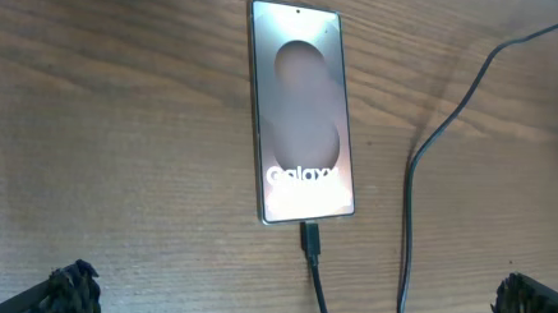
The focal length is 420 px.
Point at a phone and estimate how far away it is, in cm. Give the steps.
Location: (298, 56)
Opposite edges: (296, 4), (307, 219)
Size in pixels = sqrt((307 - 296)^2 + (219 - 4)^2) = 215 px
Actual size: about 16.2 cm
Depth = focal length * actual size / size in pixels = 420 * 16.2 / 215 = 31.6 cm
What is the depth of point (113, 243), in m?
0.243
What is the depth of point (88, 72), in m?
0.248
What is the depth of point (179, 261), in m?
0.260
